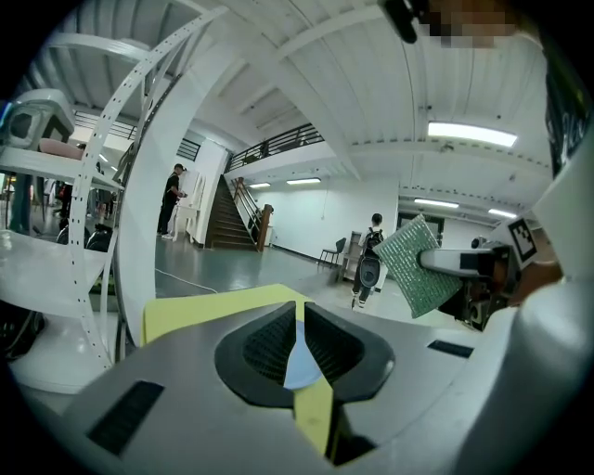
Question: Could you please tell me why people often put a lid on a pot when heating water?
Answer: A lid keeps the heat in, so the water boils faster.

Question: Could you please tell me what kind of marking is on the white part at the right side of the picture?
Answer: A black-and-white square marker

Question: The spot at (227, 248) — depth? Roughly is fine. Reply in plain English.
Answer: That's 3.0 m.

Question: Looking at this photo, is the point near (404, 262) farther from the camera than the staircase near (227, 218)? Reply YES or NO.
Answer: NO

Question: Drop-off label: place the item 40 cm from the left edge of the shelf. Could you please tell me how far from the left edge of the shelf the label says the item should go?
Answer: 40 cm

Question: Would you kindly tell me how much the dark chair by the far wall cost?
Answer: Can't tell from the photo

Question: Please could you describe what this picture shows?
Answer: A wide-angle view from a gripper with black ridged jaws shows a large white indoor hall with a staircase, metal shelves, a green textured item held at the right, and a couple of people in the background.

